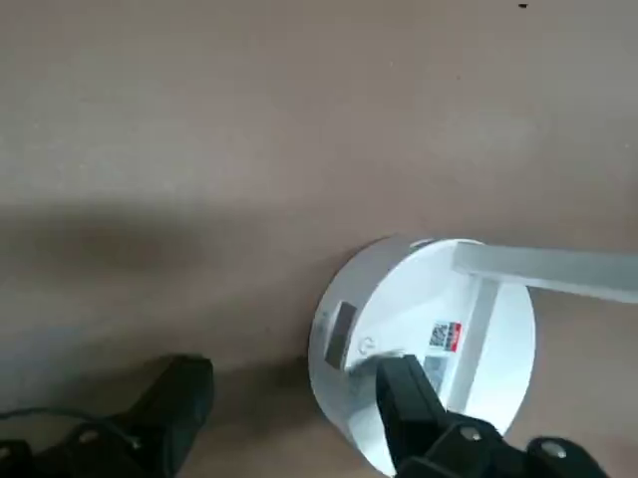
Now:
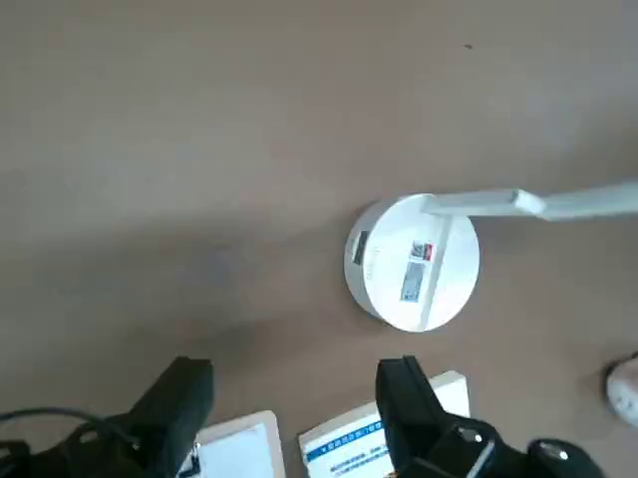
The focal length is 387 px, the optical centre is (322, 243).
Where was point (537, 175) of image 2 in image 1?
[598, 211]
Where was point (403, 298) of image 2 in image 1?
hidden
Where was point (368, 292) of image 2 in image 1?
[350, 424]
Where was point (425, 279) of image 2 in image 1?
[446, 383]
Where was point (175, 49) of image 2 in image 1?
out of view
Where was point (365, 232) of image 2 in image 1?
[349, 307]
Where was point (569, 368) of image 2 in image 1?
out of view
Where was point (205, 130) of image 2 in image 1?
[28, 88]
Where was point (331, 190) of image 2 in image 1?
[291, 223]
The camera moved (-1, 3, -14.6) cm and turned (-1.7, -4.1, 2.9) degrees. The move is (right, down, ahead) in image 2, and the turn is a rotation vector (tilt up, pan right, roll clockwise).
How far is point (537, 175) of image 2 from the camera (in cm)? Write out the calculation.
Same point in image 1: (598, 211)
Lens distortion: small
Corrected for the turn = (598, 211) rotated by (1.7, 4.1, -2.9) degrees = (641, 182)
Disparity in x = 641 − 537 = 104 px
Pixels from centre = 641 − 322 = 319 px
Depth = (focal length × move right − pixels from centre × move ahead) ÷ disparity = (387 × (-1) − 319 × (-14.6)) ÷ 104 = (-387 − (-4657.4)) ÷ 104 = 4270.4 ÷ 104 = 41.1 cm
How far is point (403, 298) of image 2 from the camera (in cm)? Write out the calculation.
Same point in image 1: hidden, so can't triangulate
Estimated depth ≈ 32.0 cm
